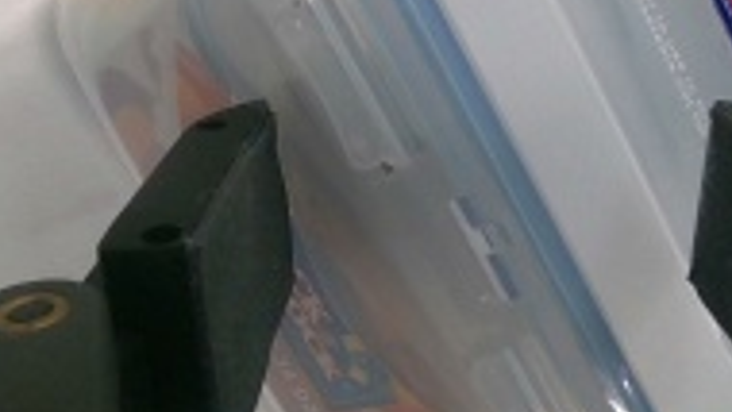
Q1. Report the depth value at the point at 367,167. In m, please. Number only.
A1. 0.084

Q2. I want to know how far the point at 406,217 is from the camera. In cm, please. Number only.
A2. 8.4

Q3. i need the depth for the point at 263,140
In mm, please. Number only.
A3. 86

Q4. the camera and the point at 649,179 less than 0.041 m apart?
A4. Nope

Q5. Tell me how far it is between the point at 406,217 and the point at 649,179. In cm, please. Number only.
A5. 3.2

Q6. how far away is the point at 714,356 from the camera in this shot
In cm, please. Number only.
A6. 9.7

